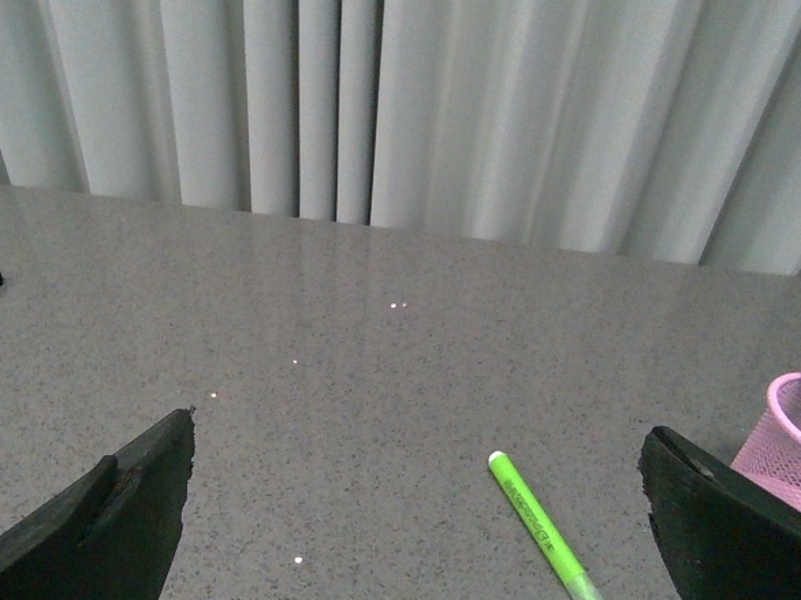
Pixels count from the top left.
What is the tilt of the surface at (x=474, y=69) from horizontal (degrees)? around 90 deg
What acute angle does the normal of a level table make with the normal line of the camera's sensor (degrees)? around 60 deg
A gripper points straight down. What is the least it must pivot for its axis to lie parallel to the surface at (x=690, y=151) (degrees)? around 3 deg
